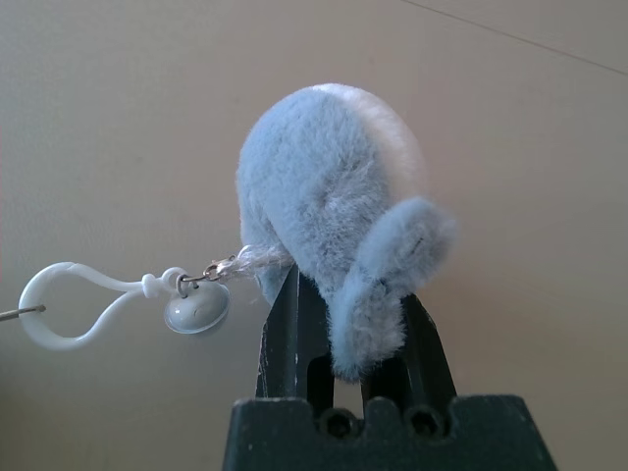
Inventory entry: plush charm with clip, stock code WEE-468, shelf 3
Prompt: Depth of the grey-blue plush charm seen at (333, 186) from the viewer? Give it in cm. Tell me briefly.
Response: Roughly 9.1 centimetres from the viewpoint.

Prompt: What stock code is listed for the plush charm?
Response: WEE-468

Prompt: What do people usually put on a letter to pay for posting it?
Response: A postage stamp

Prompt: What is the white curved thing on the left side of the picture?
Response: A plastic clip loop

Prompt: How long would a straight line from point (273, 191) to the grey-blue plush charm seen at (333, 186) be? Give it in cm. Answer in a sentence.
Response: I get 1.7 centimetres.

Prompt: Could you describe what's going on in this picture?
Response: A black gripper reaches up from the bottom edge and is at a fuzzy grey-blue and white plush charm. A white plastic loop and a small shiny bell are attached on the charm's left side, and a thin metal rod pokes into the loop. The background is a plain beige surface.

Prompt: the depth at point (331, 299)? Give it in cm. Answer in a sentence.
Response: It's roughly 8.7 centimetres from the lens.

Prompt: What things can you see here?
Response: I can see a grey-blue and white plush charm, a white plastic loop, a small silvery bell, a thin metal rod and a black gripper.

Prompt: In this picture, how far from the camera is the small bell seen at (196, 308)? Give it in cm. Tell me briefly.
Response: About 13.5 centimetres.

